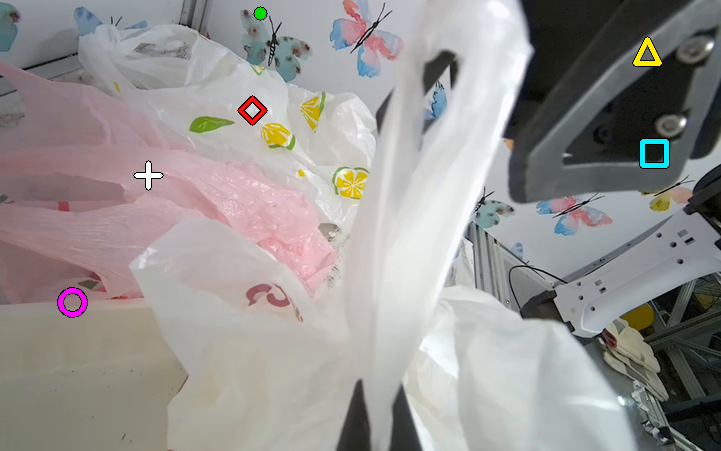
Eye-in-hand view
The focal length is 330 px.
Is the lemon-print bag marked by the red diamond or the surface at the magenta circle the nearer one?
The surface at the magenta circle

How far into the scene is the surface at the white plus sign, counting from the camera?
23.3 cm

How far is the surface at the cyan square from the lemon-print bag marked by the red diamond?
41.7 cm

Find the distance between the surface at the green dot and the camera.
62.6 cm

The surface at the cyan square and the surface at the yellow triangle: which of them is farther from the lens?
The surface at the cyan square

